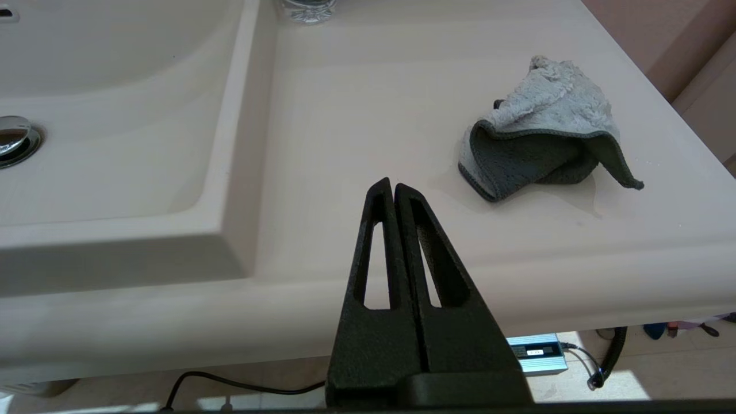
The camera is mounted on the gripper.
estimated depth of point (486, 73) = 35.4 cm
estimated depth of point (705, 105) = 58.2 cm
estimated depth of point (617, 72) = 36.1 cm
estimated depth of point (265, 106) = 31.7 cm
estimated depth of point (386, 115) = 32.3 cm
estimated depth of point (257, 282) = 24.1 cm
